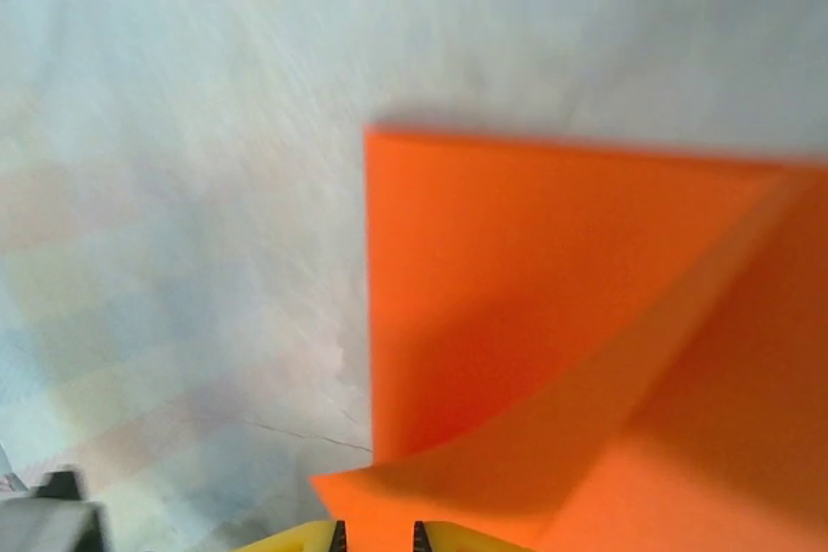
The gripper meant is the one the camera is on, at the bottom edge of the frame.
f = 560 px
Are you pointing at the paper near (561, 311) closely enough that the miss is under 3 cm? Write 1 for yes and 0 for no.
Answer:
0
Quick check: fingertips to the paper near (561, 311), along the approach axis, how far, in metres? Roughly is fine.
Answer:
Roughly 0.02 m
